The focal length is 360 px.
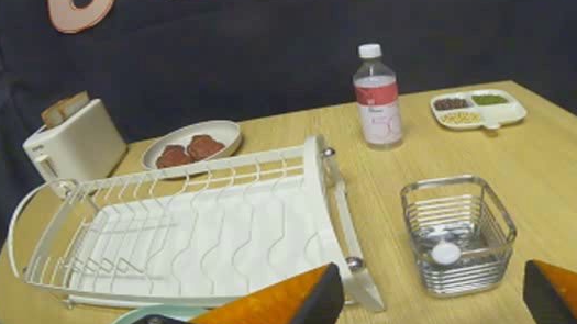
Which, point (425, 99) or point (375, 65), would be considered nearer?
point (375, 65)

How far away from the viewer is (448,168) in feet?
1.49

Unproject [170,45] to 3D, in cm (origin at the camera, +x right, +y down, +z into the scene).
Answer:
(-28.5, -28.4, 74.9)

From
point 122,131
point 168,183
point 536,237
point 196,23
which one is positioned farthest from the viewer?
point 122,131

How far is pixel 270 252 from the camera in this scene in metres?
0.41

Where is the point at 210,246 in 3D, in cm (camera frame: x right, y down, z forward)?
(-10.5, 12.0, 44.2)

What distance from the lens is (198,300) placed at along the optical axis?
0.30 metres

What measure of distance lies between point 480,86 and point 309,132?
0.40 m

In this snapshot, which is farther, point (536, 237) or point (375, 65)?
point (375, 65)

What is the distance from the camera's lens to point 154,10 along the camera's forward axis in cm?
70.2

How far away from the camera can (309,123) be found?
67.4cm

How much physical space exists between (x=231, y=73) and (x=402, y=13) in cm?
39.5

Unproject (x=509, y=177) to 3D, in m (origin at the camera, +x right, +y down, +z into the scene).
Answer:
(0.280, 0.026, 0.399)

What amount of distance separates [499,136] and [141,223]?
0.57m

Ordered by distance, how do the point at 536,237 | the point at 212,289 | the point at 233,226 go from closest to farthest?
the point at 536,237
the point at 212,289
the point at 233,226

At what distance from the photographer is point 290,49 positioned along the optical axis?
73.3cm

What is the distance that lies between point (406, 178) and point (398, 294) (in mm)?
203

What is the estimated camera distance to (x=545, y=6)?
583 millimetres

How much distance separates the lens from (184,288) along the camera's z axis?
0.39 metres

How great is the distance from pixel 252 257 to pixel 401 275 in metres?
0.17

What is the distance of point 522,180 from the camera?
0.39 m

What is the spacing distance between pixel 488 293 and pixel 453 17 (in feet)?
2.11

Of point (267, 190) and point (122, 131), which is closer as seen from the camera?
point (267, 190)
